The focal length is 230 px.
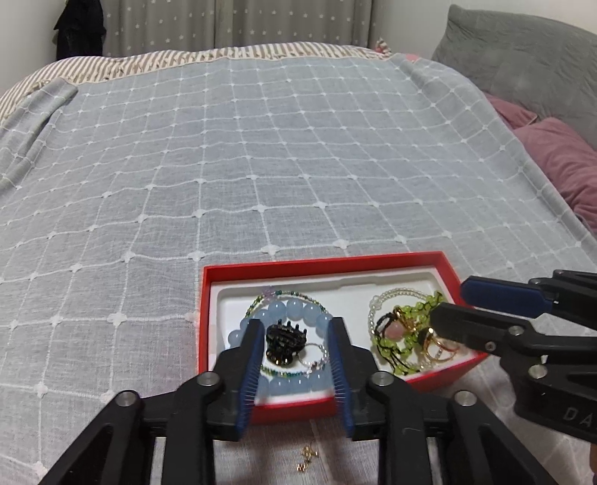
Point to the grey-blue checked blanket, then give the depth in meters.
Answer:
(261, 157), 0.411 meters

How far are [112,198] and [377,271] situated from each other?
0.35 meters

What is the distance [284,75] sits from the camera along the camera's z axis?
2.048ft

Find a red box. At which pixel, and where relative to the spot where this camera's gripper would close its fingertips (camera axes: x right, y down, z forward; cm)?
(377, 260), offset (5.6, -2.8, 5.9)

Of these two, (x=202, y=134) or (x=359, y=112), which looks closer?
(x=202, y=134)

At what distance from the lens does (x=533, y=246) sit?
0.30 meters

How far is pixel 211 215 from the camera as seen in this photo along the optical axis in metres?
0.29

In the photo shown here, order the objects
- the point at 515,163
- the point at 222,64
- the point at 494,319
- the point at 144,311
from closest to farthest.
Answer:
1. the point at 494,319
2. the point at 144,311
3. the point at 515,163
4. the point at 222,64

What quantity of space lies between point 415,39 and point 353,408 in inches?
80.83

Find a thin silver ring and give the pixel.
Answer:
(315, 354)

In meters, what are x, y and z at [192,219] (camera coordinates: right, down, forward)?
(-0.119, -0.035, 0.288)

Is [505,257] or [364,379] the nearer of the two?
[364,379]

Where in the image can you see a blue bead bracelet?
(291, 312)

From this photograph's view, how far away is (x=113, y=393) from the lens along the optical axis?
0.14 m

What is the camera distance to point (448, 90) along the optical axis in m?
0.54

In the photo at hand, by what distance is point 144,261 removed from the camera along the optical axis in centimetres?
23.7

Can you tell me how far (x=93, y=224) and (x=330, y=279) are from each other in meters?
0.30

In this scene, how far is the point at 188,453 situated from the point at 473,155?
664 millimetres

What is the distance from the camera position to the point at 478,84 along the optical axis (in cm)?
85.6

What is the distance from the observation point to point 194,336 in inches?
7.49

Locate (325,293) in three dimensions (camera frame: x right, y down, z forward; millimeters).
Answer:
(19, 29, 186)
